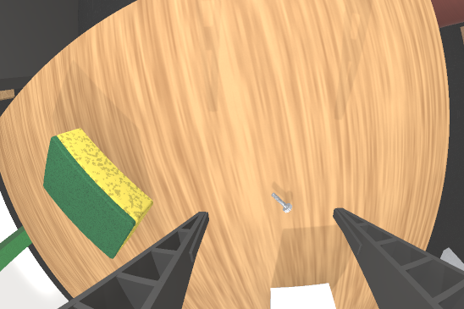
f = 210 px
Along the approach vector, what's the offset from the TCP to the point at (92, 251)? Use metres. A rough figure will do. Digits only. 0.05
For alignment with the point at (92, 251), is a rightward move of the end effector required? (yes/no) No
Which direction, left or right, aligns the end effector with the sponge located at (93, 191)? left
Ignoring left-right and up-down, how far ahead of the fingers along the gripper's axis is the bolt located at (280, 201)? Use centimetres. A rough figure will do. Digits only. 3
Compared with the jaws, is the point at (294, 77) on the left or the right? right
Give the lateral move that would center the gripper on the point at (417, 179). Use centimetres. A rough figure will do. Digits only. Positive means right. 13
